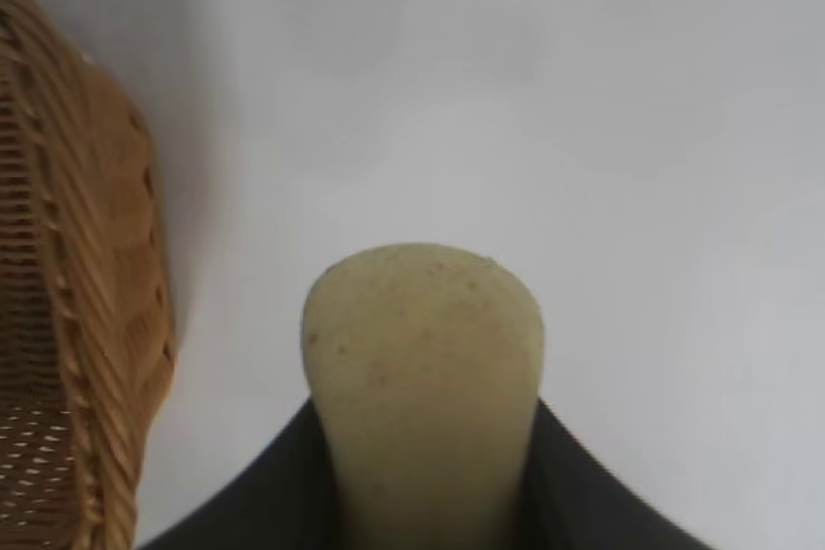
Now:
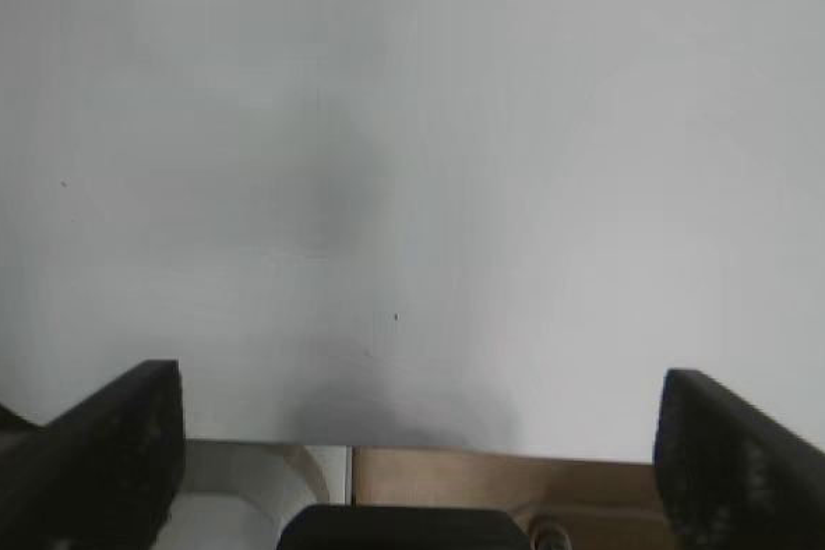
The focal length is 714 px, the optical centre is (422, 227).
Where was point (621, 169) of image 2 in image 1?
out of view
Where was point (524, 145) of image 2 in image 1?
out of view
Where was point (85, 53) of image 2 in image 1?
out of view
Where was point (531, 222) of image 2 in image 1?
out of view
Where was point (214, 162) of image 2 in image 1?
out of view
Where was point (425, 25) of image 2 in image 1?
out of view
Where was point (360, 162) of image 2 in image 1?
out of view
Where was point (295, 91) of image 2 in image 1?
out of view
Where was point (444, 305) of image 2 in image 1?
out of view
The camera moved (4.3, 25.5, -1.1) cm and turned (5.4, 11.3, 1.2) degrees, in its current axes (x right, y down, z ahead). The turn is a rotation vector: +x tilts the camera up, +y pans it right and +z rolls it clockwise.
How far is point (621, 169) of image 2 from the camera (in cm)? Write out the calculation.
In image 1: out of view, so can't triangulate
Depth ≈ 26.7 cm
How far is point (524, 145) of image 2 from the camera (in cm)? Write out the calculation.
In image 1: out of view, so can't triangulate
Depth ≈ 26.6 cm
